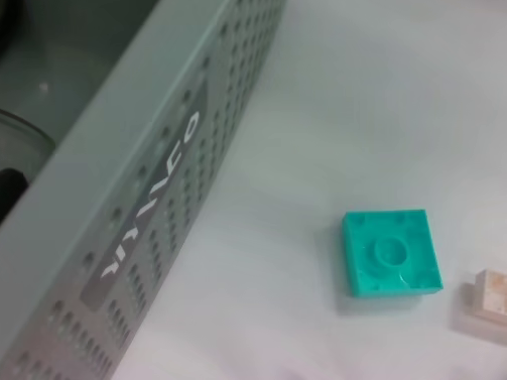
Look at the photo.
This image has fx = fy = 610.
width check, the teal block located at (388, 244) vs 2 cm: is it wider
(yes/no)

yes

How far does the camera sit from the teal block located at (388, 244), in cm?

23.9 cm

